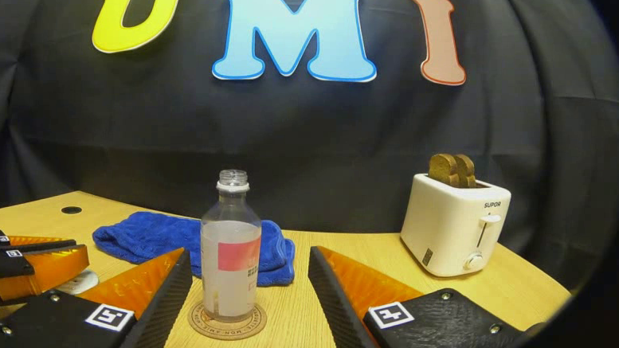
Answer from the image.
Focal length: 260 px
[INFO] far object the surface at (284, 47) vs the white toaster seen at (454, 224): the surface at (284, 47)
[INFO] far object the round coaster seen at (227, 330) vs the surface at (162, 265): the round coaster seen at (227, 330)
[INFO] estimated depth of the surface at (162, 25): 47.3 cm
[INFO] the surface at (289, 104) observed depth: 53.4 cm
